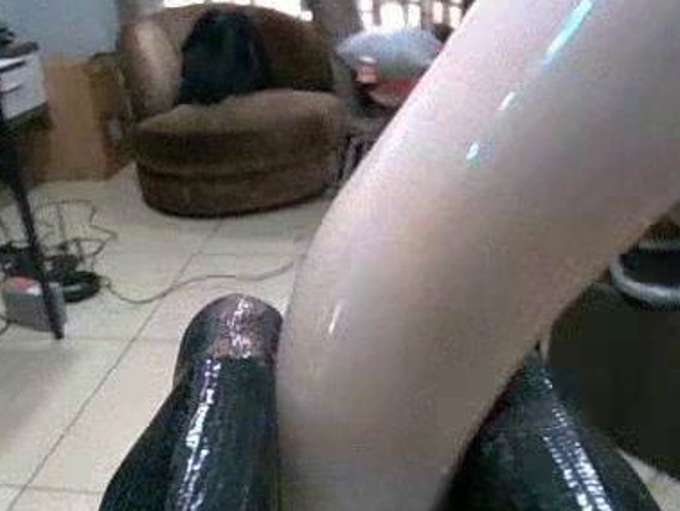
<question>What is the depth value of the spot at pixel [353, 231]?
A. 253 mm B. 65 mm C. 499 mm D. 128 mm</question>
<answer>B.</answer>
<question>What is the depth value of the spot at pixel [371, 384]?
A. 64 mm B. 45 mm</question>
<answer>A.</answer>
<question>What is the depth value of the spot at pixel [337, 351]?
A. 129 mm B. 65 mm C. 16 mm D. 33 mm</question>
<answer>B.</answer>
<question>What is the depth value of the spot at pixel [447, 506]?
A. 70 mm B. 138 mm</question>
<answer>A.</answer>
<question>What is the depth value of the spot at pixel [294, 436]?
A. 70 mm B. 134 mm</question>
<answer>A.</answer>
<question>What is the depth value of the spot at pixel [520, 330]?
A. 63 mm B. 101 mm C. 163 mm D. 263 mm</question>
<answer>A.</answer>
